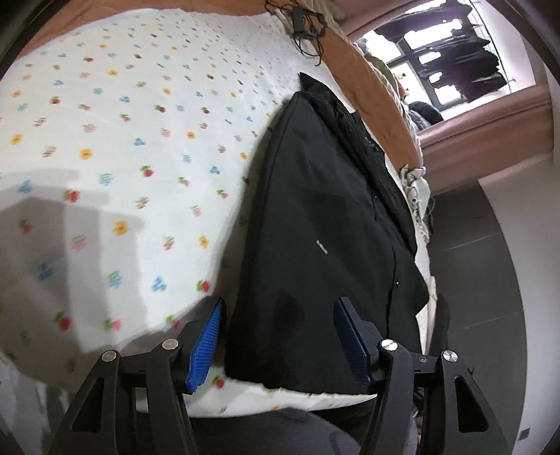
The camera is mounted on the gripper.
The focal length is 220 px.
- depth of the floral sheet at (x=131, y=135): 9.8cm.
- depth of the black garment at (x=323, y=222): 19.6cm.
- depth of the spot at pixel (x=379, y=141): 83.4cm.
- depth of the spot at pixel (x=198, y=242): 11.3cm.
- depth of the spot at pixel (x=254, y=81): 22.8cm.
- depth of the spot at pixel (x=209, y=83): 16.4cm.
